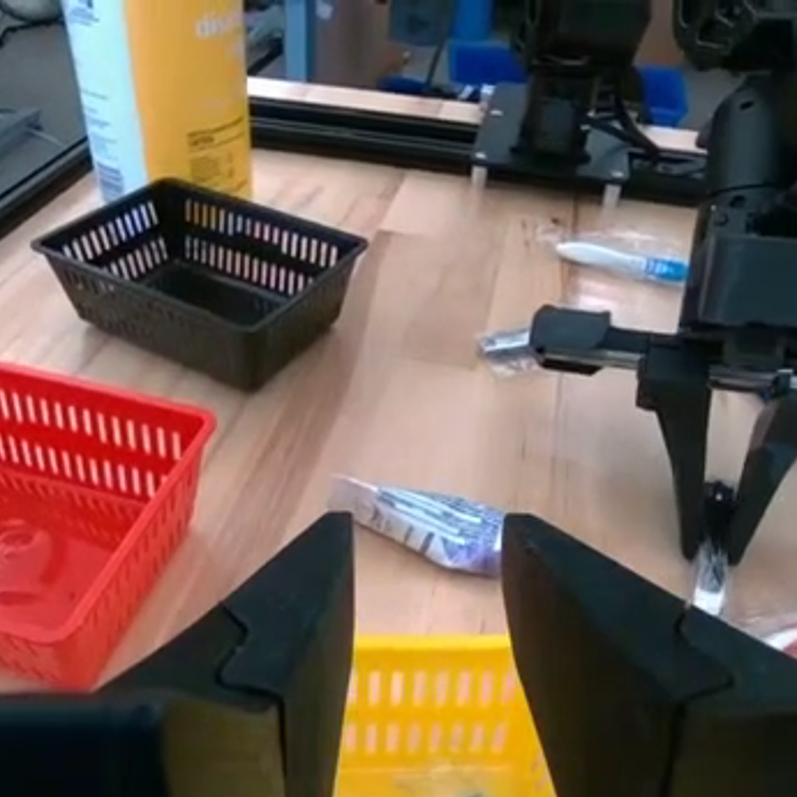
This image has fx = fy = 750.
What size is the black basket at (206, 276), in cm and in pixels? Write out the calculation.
Actual size ~ 15.7 cm
Edges: (73, 224), (329, 324)
Size in pixels = sqrt((329 - 73)**2 + (324 - 224)**2) = 275 px
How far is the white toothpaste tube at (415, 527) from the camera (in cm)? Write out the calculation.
Actual size ~ 2.3 cm
Edges: (412, 548), (422, 493)
Size in pixels = sqrt((422 - 412)**2 + (548 - 493)**2) = 56 px
Depth = focal length * actual size / size in pixels = 750 * 2.3 / 56 = 30.8 cm
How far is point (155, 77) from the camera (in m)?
0.44
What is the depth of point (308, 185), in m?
0.60
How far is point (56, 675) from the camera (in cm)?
25.9
